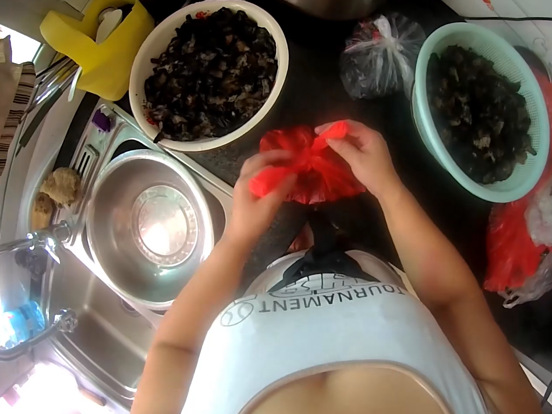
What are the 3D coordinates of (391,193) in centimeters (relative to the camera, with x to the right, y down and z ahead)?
(14.8, -1.7, 32.3)

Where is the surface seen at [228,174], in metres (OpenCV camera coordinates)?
(-0.084, -0.057, 0.472)

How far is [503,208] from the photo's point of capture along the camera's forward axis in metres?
0.41

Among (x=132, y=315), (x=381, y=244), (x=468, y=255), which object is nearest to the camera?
(x=381, y=244)

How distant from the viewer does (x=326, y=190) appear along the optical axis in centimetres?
42.6

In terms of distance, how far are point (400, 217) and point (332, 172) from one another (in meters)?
0.13

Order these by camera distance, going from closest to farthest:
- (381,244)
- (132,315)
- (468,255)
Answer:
1. (381,244)
2. (468,255)
3. (132,315)

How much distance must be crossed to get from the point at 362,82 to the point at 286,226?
287mm

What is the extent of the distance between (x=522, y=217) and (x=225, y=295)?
1.861ft

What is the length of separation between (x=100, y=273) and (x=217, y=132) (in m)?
0.41

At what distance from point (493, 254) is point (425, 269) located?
257 mm

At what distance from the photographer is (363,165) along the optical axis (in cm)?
32.4

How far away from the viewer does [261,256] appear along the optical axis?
485 millimetres

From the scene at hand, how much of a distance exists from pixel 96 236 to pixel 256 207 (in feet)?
1.44

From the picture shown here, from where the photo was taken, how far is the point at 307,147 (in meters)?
0.40

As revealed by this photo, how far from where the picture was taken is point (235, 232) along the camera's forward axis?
346mm

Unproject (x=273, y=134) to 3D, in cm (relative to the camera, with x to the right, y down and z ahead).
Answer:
(-0.5, -11.5, 42.2)

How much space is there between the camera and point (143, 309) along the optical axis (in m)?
0.51

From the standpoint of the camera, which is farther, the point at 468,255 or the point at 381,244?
the point at 468,255

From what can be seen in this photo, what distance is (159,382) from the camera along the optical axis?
22.1 centimetres

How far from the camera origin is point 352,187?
417 millimetres
